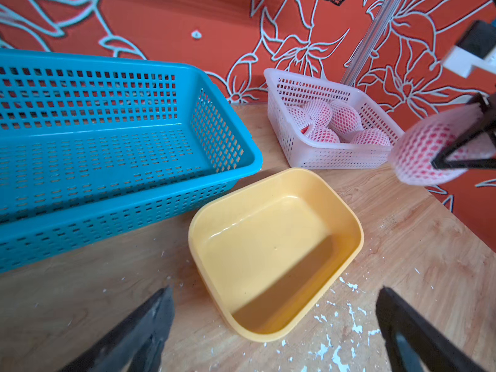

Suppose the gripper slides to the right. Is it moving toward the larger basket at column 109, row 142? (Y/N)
N
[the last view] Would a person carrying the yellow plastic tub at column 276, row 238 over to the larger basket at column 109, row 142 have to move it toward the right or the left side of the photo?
left
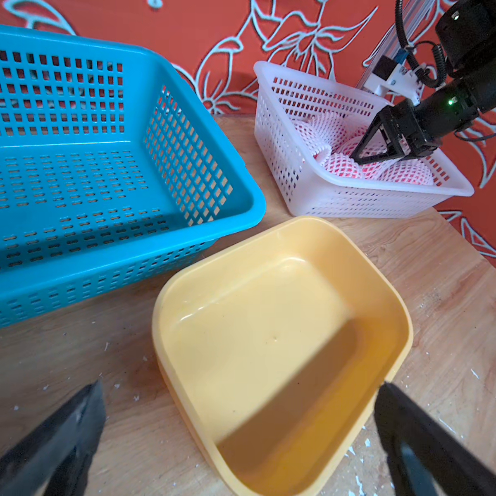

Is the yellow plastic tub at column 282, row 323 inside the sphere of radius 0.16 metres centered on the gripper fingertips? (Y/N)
N
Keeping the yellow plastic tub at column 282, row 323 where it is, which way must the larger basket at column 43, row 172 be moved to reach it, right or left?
right
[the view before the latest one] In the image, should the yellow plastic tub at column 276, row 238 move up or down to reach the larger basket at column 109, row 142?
up
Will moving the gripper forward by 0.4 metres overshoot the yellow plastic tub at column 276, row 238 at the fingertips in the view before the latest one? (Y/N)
Y
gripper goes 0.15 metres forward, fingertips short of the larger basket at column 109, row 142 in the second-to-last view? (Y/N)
Y
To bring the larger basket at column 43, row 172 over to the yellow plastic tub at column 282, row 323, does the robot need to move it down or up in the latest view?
down
